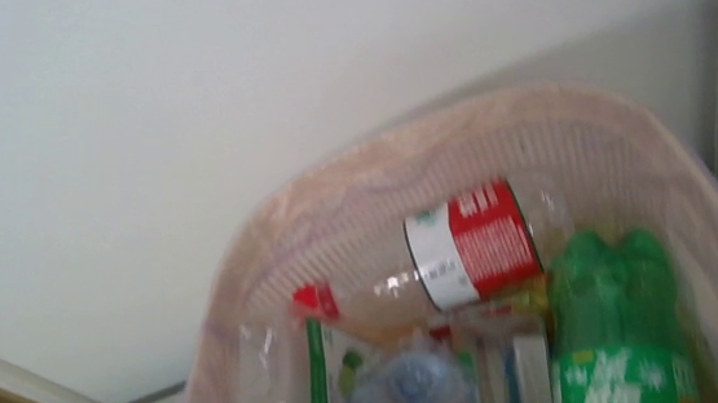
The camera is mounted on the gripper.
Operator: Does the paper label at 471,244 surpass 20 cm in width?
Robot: nope
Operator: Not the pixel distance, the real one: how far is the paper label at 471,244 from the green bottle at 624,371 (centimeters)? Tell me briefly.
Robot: Close to 10.3 cm.
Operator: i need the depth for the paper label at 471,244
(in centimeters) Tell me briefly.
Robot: Looks like 28.2 cm.
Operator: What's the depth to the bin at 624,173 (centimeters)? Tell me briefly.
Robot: 24.4 cm or so.
